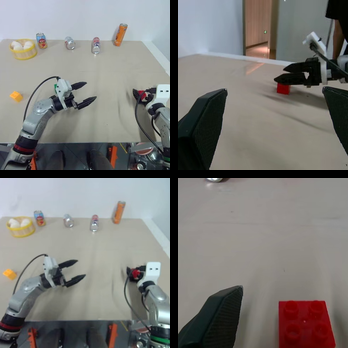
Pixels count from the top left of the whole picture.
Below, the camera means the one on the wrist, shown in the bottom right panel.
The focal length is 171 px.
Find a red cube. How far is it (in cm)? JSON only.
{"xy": [305, 334], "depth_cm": 8.6}
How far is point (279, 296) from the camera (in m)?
0.14
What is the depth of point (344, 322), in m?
0.12
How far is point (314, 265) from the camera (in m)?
0.17
